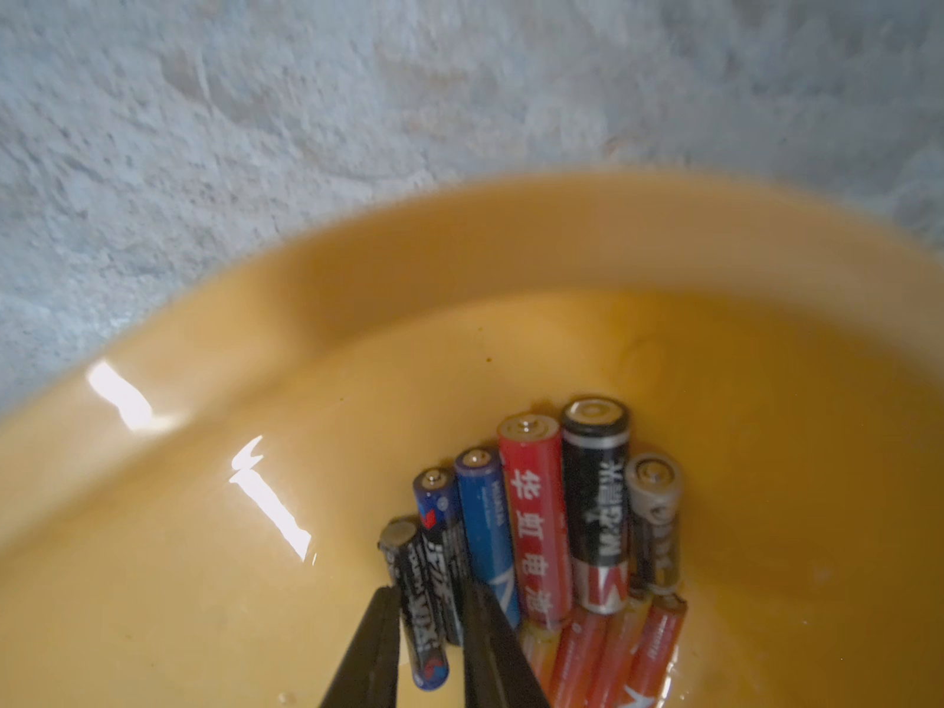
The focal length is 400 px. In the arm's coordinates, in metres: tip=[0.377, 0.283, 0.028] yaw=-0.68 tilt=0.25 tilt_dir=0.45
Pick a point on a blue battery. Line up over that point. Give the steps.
Blue battery: pixel (477, 463)
Spot straight below the gripper: (433, 596)
Offset right in the image ≈ 0.010 m
Offset up in the image ≈ 0.032 m
Image right, in the arm's axes = (cos(yaw), sin(yaw)) = (cos(-0.68), sin(-0.68)) = (0.778, -0.629)
Image up, in the arm's axes = (-sin(yaw), cos(yaw)) = (0.629, 0.778)
Move = offset right × image right + offset up × image up = 0.010 × (0.778, -0.629) + 0.032 × (0.629, 0.778) = (0.028, 0.019) m
Target = tip + move = (0.377, 0.283) + (0.028, 0.019) = (0.405, 0.302) m
Distance to move = √(0.028² + 0.019²) = 0.034 m
Lined up to begin with (within 0.02 m)? 0.034 ≥ 0.02, so no
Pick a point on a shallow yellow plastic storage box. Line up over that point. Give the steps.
Shallow yellow plastic storage box: pixel (135, 554)
Spot straight below the gripper: (433, 596)
Offset right in the image ≈ -0.072 m
Offset up in the image ≈ 0.009 m
Image right, in the arm's axes = (cos(yaw), sin(yaw)) = (cos(-0.68), sin(-0.68)) = (0.778, -0.629)
Image up, in the arm's axes = (-sin(yaw), cos(yaw)) = (0.629, 0.778)
Move = offset right × image right + offset up × image up = -0.072 × (0.778, -0.629) + 0.009 × (0.629, 0.778) = (-0.050, 0.052) m
Target = tip + move = (0.377, 0.283) + (-0.050, 0.052) = (0.327, 0.335) m
Distance to move = √((-0.050)² + 0.052²) = 0.072 m
Lined up to begin with (within 0.02 m)? 0.072 ≥ 0.02, so no
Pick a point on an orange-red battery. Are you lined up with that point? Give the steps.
Orange-red battery: pixel (584, 635)
Spot straight below the gripper: (433, 596)
Offset right in the image ≈ 0.039 m
Offset up in the image ≈ -0.011 m
Image right, in the arm's axes = (cos(yaw), sin(yaw)) = (cos(-0.68), sin(-0.68)) = (0.778, -0.629)
Image up, in the arm's axes = (-sin(yaw), cos(yaw)) = (0.629, 0.778)
Move = offset right × image right + offset up × image up = 0.039 × (0.778, -0.629) + (-0.011) × (0.629, 0.778) = (0.023, -0.033) m
Target = tip + move = (0.377, 0.283) + (0.023, -0.033) = (0.400, 0.250) m
Distance to move = √(0.023² + (-0.033)²) = 0.040 m
Lined up (within 0.02 m)? 0.040 ≥ 0.02, so no
